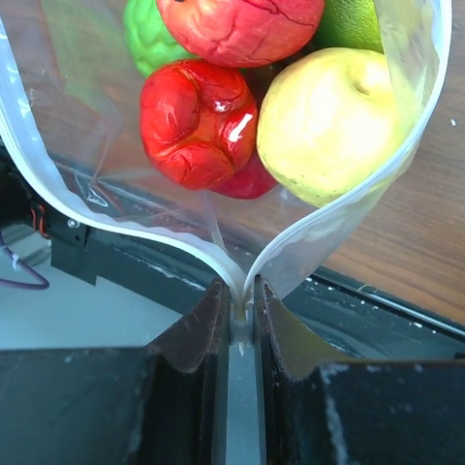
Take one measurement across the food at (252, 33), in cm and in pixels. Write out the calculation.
Physical span ≈ 5.9 cm
Opposite edges: (171, 33), (313, 33)
Apparent span = 313 - 171 = 142 px
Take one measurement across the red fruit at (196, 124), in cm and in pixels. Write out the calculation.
Physical span ≈ 5.3 cm
Opposite edges: (139, 124), (256, 124)
Apparent span = 256 - 139 = 117 px
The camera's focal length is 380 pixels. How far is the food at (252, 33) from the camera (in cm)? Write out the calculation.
Depth = focal length · physical span / apparent span = 380 · 5.9 / 142 = 15.8 cm
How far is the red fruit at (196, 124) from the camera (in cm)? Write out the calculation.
Depth = focal length · physical span / apparent span = 380 · 5.3 / 117 = 17.2 cm
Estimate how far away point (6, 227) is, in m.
0.422
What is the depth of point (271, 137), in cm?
17.3
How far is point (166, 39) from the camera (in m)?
0.189
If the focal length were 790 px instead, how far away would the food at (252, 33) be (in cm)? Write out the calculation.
Depth = focal length · physical span / apparent span = 790 · 5.9 / 142 = 32.8 cm
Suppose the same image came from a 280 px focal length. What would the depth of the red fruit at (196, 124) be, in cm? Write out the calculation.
Depth = focal length · physical span / apparent span = 280 · 5.3 / 117 = 12.7 cm
